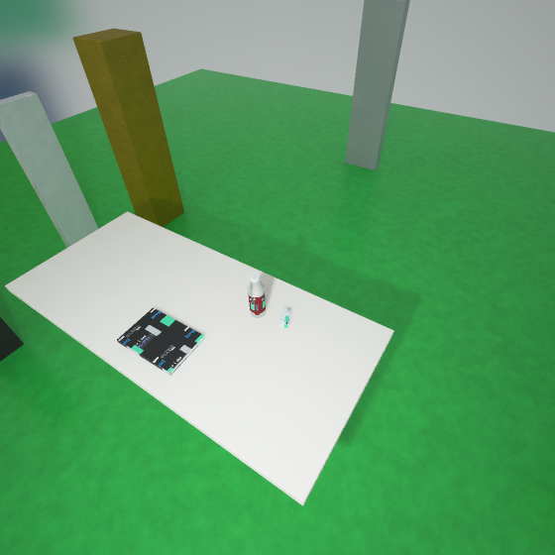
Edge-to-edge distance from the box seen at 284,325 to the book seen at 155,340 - 23.4 cm
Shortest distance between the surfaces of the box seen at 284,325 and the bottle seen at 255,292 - 5.7 cm
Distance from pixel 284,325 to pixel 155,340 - 39.3 cm
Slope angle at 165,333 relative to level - 0°
